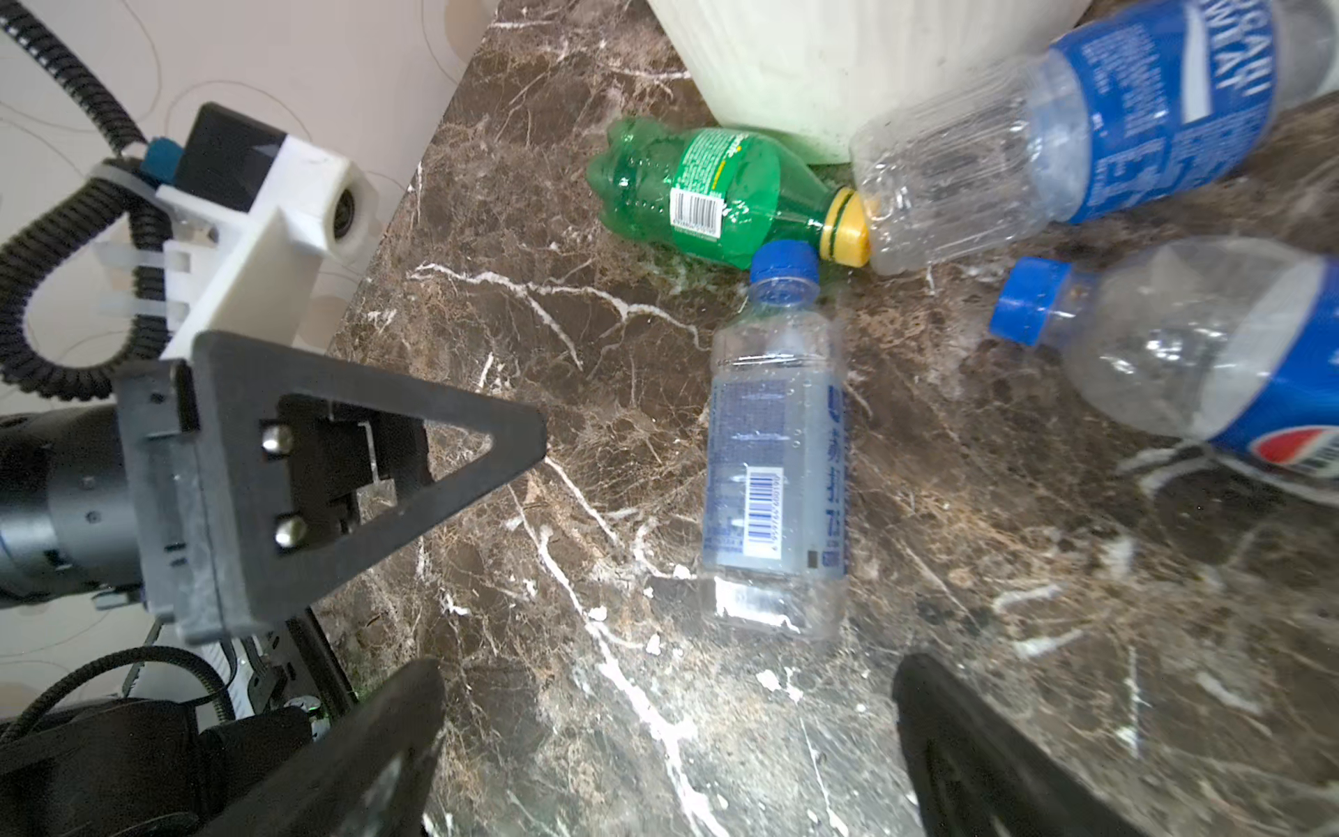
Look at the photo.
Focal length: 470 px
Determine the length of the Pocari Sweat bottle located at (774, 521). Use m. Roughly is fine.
0.16 m.
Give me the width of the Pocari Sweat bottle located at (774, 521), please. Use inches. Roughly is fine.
2 in.
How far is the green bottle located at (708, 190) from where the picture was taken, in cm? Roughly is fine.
23 cm.
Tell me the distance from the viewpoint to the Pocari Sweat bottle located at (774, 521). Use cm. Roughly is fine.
18 cm.
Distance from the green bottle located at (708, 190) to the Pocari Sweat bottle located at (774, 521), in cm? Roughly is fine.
15 cm.
